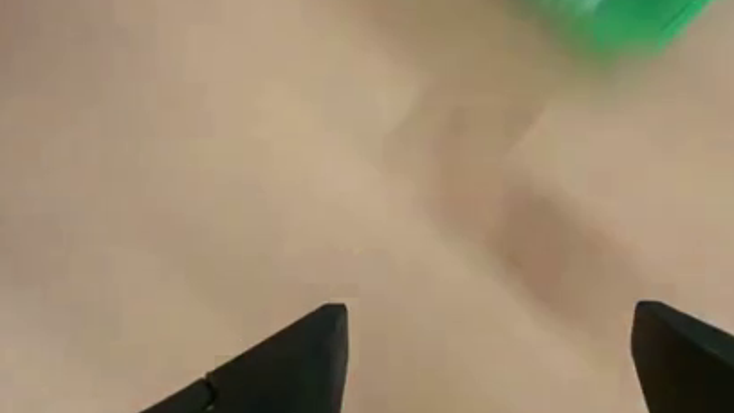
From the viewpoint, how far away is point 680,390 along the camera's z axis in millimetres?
82

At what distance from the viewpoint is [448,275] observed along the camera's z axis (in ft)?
0.878

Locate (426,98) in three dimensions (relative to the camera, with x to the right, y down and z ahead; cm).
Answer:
(2.9, -5.1, 27.7)

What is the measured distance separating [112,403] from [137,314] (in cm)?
3.9

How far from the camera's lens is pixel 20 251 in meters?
0.274

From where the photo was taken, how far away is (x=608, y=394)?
26.0cm

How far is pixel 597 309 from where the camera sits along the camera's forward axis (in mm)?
264

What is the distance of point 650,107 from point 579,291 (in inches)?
3.83

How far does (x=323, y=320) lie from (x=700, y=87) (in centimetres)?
25.8

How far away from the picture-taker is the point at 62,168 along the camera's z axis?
0.277 meters

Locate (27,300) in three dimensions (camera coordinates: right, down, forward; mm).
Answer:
(-145, 41, 272)

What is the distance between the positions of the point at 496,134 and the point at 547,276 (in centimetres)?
7.2

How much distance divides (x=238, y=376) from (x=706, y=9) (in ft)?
0.983

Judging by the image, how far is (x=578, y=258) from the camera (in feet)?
0.875

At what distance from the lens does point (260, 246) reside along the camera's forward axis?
0.891 feet

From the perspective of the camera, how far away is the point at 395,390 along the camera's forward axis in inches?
10.36

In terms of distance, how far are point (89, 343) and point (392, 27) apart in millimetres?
196

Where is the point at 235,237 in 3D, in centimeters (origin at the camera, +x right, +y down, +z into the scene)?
(-5.8, 1.4, 27.2)
